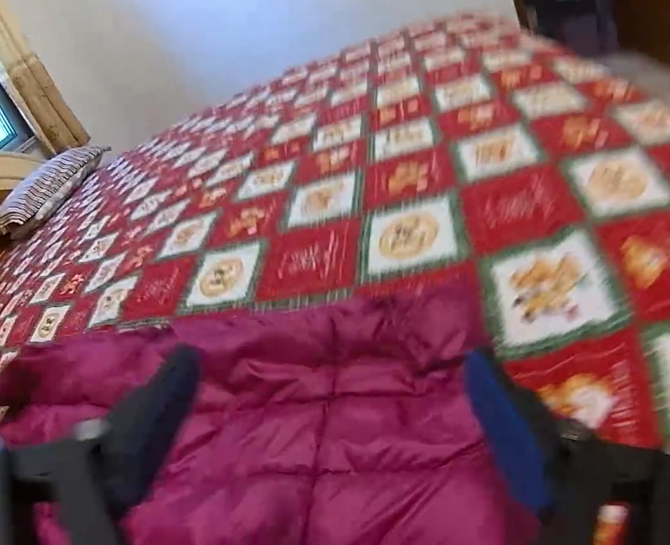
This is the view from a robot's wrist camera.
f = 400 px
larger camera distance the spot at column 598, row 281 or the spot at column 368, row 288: The spot at column 368, row 288.
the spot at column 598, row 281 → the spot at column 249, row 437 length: 25 cm.
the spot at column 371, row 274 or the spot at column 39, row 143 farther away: The spot at column 39, row 143.
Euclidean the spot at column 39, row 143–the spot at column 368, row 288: 203 cm.
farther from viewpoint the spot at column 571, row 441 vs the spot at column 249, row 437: The spot at column 249, row 437.
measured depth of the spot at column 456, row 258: 30 cm.
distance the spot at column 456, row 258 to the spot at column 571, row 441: 24 cm.
